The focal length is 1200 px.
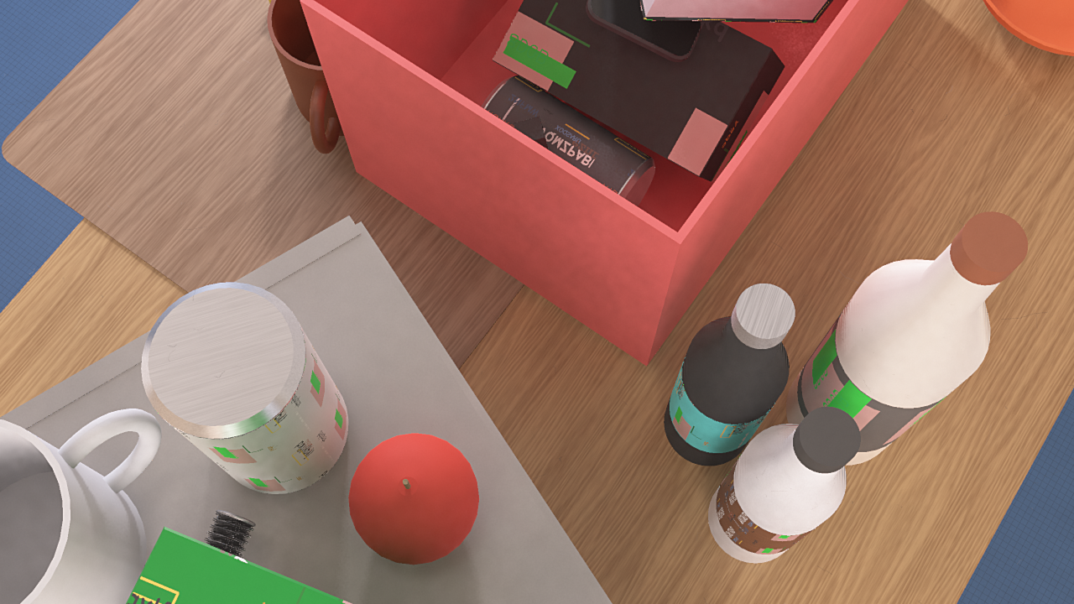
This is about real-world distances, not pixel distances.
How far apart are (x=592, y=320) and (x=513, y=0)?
278 mm

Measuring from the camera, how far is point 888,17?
2.906 feet

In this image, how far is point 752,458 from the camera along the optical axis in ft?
2.183

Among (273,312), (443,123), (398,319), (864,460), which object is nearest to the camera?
(273,312)

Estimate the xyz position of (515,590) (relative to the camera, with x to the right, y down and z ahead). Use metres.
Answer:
(-0.010, 0.137, 0.566)

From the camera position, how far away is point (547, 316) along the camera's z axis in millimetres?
854

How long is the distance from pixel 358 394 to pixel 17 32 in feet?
4.714

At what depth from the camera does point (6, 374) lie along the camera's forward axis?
0.841 m

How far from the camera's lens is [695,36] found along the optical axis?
2.603ft

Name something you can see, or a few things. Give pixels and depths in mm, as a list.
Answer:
- can (246, 387): 474 mm
- bottle (731, 377): 663 mm

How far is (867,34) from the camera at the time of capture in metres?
0.826

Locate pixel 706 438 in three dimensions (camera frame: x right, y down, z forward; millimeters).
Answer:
(106, 85, 750)

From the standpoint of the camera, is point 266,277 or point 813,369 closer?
point 266,277

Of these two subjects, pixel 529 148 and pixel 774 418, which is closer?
pixel 529 148

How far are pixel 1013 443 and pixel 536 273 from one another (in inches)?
13.66

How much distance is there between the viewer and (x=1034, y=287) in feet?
2.820

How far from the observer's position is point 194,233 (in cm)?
87.5

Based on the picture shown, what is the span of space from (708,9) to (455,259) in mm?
253
